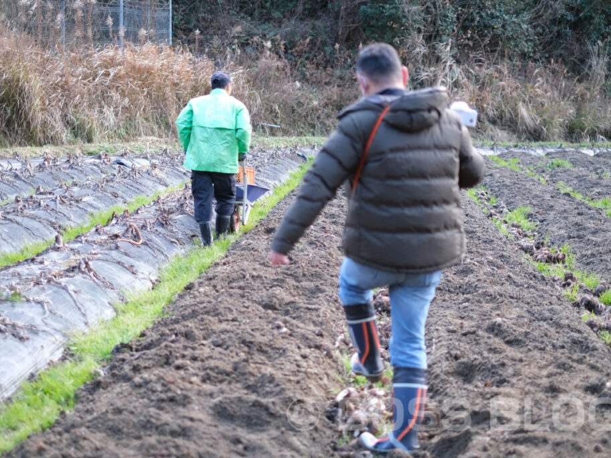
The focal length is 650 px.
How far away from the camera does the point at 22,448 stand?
298cm

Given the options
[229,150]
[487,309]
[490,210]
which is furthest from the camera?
[490,210]

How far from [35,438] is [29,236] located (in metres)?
4.31

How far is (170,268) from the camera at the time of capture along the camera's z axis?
6.31 meters

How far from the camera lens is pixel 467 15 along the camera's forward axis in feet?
88.9

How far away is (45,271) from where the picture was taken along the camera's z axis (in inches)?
204

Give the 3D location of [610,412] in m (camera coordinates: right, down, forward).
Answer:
(1.57, 0.94, 3.37)

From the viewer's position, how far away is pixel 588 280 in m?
6.13

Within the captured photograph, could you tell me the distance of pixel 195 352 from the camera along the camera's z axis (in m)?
3.91

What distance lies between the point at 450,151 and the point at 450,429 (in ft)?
4.78

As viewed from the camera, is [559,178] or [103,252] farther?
[559,178]

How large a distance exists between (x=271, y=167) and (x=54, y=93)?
582cm

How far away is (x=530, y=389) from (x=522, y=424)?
43 cm

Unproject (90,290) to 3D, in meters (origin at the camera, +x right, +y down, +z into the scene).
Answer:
(-1.70, 0.49, 5.12)

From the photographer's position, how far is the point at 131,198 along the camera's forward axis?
9385mm

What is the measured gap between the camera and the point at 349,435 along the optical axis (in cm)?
347

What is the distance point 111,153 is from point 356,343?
454 inches

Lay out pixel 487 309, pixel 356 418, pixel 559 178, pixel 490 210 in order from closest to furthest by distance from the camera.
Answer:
1. pixel 356 418
2. pixel 487 309
3. pixel 490 210
4. pixel 559 178

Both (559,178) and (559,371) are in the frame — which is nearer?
(559,371)

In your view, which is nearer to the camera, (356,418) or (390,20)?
(356,418)

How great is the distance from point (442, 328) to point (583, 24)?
2975 centimetres

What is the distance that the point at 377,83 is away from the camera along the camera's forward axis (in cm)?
305

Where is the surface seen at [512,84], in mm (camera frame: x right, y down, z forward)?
(7674, -5340, 24193)
